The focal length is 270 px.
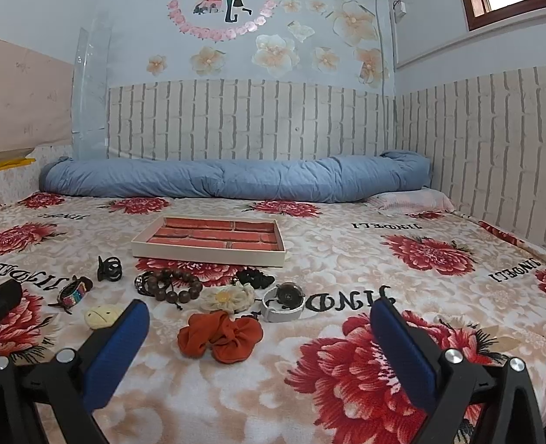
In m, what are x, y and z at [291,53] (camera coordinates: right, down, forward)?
(0.120, -1.006, 1.371)

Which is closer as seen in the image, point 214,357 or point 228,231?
point 214,357

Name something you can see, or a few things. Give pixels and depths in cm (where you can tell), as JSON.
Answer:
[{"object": "rolled blue quilt", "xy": [236, 181], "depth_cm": 112.5}, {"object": "wooden bead bracelet", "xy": [171, 286]}, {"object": "orange scrunchie", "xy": [221, 336], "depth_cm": 25.8}, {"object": "pink pillow", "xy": [409, 201], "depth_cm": 106.0}, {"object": "shallow cream tray", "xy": [210, 255], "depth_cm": 52.7}, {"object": "white watch", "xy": [284, 299], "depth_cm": 41.1}]

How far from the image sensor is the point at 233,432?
177 mm

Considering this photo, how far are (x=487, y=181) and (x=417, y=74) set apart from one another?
2.597ft

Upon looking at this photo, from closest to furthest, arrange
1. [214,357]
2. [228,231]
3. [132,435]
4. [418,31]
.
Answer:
1. [132,435]
2. [214,357]
3. [228,231]
4. [418,31]

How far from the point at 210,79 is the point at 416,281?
1.459 meters

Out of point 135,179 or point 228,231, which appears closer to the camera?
point 228,231

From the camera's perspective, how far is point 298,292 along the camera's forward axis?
15.87 inches

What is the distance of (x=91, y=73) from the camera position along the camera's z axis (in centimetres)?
123.1

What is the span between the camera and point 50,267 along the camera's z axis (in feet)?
1.334

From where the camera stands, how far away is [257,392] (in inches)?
8.84

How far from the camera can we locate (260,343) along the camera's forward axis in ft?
1.002

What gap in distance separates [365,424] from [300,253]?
0.435m

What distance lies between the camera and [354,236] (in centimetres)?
73.7

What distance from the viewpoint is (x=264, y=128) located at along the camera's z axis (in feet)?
4.887

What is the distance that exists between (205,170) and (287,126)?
2.029 feet

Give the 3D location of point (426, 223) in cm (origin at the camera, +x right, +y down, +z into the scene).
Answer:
(58.7, 0.8, 90.2)
